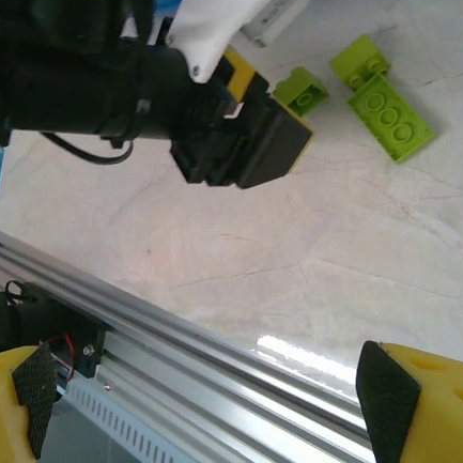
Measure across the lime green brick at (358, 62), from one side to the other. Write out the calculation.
Actual size ≈ 2.8 cm
Opposite edges: (347, 48), (370, 78)
Size in the image = √((370 − 347)² + (78 − 48)²) = 38 px
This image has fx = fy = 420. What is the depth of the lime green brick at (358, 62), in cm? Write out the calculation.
Depth = focal length × actual size ÷ size in the image = 420 × 2.8 ÷ 38 = 30.9 cm
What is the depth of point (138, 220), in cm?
48.2
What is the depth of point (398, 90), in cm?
30.9
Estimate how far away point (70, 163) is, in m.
0.587
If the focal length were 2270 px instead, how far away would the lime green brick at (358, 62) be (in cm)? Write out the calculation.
Depth = focal length × actual size ÷ size in the image = 2270 × 2.8 ÷ 38 = 167.3 cm
